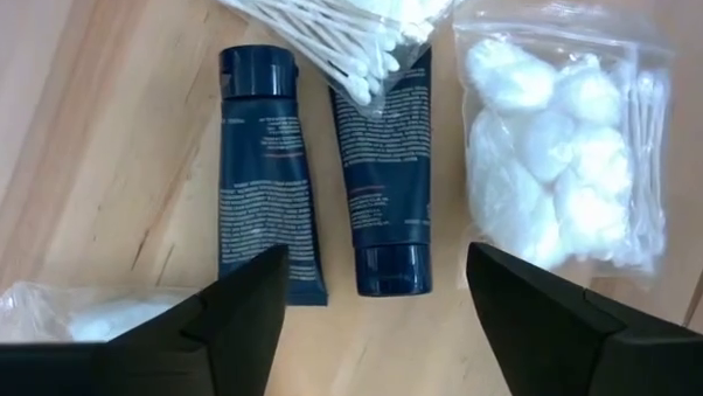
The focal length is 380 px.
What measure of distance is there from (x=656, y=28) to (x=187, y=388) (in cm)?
21.3

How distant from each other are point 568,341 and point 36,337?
19.7 cm

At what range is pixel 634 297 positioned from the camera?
161 mm

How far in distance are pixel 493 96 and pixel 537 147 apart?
0.024 metres

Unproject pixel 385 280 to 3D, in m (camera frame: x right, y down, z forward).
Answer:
(0.012, 0.029, 0.135)

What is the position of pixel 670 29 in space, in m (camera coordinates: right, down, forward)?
(0.136, -0.072, 0.162)

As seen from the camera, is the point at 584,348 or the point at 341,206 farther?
the point at 341,206

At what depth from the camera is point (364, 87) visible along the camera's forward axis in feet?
0.471

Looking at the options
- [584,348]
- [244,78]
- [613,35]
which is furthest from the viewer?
[613,35]

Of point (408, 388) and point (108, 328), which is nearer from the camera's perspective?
point (108, 328)

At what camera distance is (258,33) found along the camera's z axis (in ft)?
0.527

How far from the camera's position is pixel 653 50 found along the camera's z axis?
160mm

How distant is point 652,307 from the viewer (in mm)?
161

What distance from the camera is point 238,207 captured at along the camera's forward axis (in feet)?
0.474

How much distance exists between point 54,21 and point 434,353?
21.4 centimetres

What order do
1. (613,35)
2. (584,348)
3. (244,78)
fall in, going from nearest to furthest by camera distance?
(584,348) < (244,78) < (613,35)

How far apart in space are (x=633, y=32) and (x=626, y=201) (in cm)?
7.8

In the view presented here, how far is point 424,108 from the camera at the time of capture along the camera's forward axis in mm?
148

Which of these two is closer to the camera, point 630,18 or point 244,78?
point 244,78

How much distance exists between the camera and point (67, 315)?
0.153 metres

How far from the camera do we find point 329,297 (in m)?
0.160

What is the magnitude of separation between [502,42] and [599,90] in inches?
1.60

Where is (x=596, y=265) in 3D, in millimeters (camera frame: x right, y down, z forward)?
(104, 29, 161)
